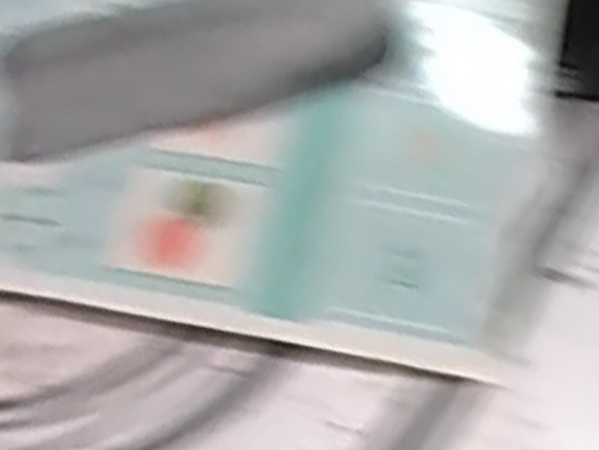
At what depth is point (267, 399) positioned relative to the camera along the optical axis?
20.69 inches

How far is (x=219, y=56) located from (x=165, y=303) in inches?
5.69

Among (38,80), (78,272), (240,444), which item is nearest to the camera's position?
(240,444)

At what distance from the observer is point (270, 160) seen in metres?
0.60

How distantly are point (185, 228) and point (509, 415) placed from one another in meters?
0.19

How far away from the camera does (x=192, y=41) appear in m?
0.62

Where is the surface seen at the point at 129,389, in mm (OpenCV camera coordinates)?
(-77, 75, 529)

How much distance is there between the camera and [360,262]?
1.850 ft

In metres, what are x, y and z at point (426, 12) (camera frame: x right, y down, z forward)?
(0.074, -0.123, 0.643)

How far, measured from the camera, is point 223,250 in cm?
57.4

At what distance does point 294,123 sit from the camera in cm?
60.5

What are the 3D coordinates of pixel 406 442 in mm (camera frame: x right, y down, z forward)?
(48, 97, 510)

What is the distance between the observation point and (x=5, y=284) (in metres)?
0.57

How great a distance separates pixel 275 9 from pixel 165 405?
0.24 m

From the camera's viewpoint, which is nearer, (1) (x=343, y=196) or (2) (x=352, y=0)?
(1) (x=343, y=196)

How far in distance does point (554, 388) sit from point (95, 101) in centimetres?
28.3

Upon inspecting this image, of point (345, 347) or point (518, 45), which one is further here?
point (518, 45)

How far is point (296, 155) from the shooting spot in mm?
592

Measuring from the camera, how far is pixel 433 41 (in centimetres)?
63.4

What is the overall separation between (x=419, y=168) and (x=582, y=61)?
21.0 cm

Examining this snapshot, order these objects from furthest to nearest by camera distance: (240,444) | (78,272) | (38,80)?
(38,80) > (78,272) > (240,444)

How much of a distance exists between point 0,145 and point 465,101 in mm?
257

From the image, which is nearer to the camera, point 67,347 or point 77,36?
point 67,347
